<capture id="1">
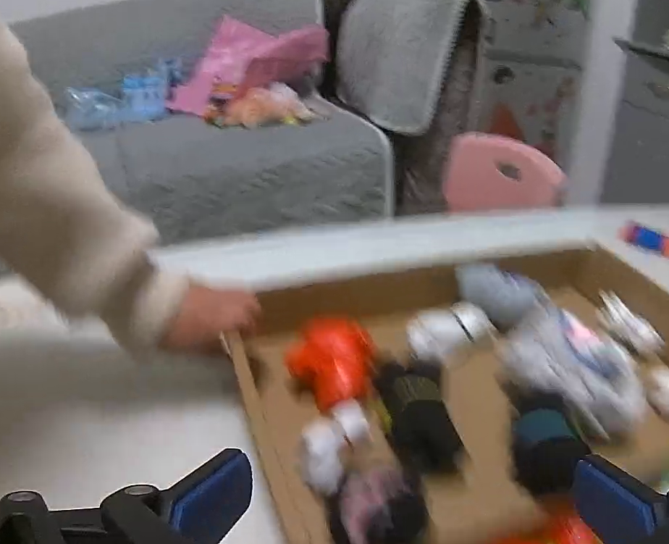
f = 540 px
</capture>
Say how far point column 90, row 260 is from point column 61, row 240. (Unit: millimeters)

21 millimeters.

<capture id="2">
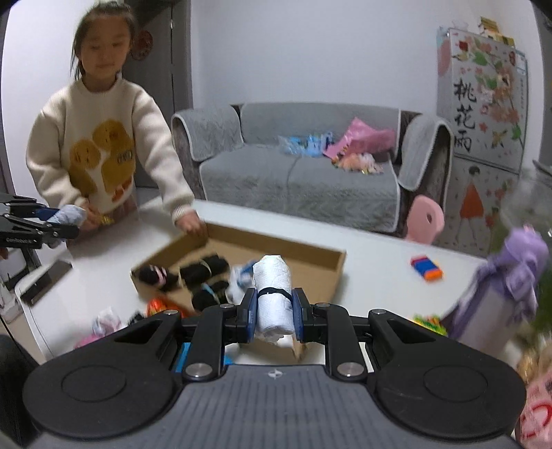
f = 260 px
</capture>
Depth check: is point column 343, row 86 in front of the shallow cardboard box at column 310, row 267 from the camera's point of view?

No.

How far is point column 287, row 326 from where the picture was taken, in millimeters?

117 millimeters.

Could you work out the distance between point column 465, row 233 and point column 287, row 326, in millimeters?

1484 millimeters.

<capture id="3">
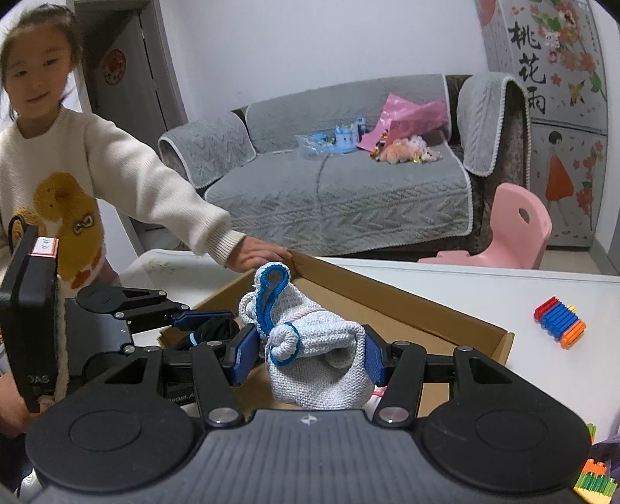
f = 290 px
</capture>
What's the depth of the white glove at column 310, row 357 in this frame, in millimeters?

131 millimeters.

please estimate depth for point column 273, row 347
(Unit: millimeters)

124 millimeters.

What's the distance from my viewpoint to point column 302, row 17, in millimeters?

1169 millimeters.

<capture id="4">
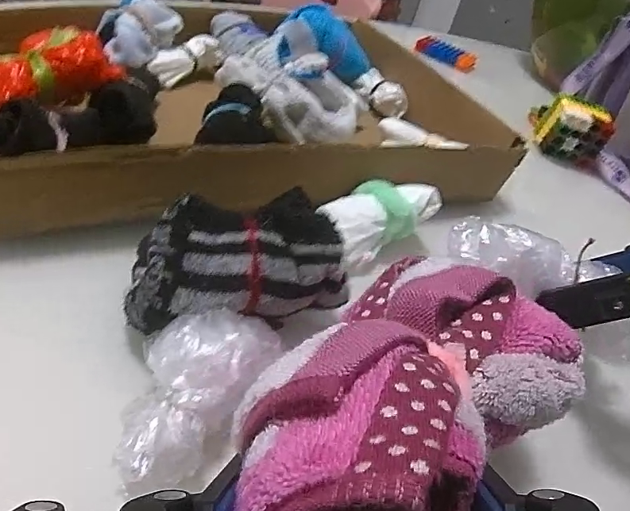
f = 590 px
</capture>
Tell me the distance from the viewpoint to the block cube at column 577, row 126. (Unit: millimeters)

455 millimeters.

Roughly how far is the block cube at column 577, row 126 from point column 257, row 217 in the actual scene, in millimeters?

350 millimeters.

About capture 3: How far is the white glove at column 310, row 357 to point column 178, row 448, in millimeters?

93 millimeters.

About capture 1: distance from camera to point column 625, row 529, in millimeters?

96 millimeters.

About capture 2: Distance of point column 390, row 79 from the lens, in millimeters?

1343 millimeters.

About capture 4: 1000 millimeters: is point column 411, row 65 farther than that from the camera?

No.

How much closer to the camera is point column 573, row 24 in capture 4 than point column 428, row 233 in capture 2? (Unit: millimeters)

103 millimeters.

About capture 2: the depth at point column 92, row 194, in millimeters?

530 millimeters.

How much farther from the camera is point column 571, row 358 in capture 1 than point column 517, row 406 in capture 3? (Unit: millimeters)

242 millimeters.

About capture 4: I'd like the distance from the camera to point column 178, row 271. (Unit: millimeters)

192 millimeters.

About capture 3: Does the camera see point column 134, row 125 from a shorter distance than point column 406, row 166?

No.

